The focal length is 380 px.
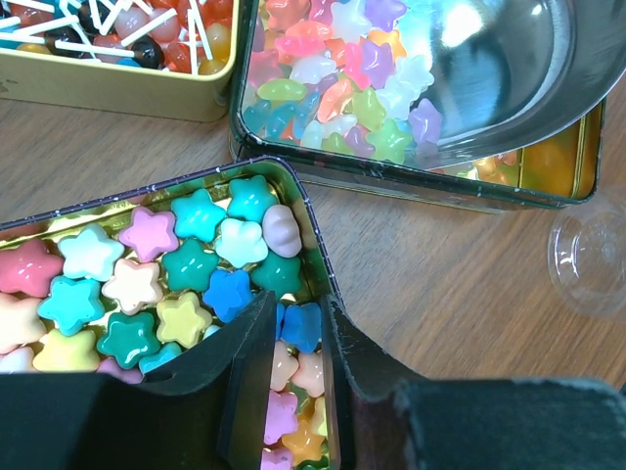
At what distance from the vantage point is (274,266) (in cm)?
17.6

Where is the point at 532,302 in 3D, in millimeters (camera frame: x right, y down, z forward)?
(133, 40, 236)

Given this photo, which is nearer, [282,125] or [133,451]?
[133,451]

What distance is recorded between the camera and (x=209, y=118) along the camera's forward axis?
179 millimetres

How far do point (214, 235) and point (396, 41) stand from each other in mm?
128

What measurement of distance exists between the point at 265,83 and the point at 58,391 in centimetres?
15.6

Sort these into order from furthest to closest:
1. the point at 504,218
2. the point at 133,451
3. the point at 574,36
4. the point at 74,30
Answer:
the point at 504,218 > the point at 574,36 > the point at 74,30 > the point at 133,451

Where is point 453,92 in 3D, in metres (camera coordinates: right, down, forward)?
(0.067, -0.073, 0.190)

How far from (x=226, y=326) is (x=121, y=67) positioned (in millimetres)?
94

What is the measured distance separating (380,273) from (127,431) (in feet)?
0.581

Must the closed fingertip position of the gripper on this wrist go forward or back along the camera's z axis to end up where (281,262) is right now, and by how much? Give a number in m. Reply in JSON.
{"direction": "forward", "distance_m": 0.029}

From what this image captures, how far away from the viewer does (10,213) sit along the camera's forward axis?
0.161m

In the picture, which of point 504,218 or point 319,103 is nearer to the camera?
point 319,103

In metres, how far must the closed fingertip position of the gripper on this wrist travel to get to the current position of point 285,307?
0.034

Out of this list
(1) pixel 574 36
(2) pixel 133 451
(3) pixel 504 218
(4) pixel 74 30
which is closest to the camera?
(2) pixel 133 451

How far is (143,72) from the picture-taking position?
129 millimetres

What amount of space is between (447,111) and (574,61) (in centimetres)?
6.1

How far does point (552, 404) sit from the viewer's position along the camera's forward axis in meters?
0.032

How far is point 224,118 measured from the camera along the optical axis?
0.185 meters

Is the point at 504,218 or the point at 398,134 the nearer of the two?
the point at 398,134

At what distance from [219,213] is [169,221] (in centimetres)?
2.1

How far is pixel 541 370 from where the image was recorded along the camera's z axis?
0.783 ft

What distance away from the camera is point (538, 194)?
0.171 metres

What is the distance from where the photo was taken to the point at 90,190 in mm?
169

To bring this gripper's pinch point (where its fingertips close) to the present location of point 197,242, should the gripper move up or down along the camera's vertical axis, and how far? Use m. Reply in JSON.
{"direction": "up", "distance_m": 0.023}

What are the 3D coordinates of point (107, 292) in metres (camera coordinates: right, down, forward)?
(-0.087, 0.022, 0.155)

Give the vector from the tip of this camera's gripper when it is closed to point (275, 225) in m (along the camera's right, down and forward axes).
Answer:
(-0.012, -0.030, 0.023)
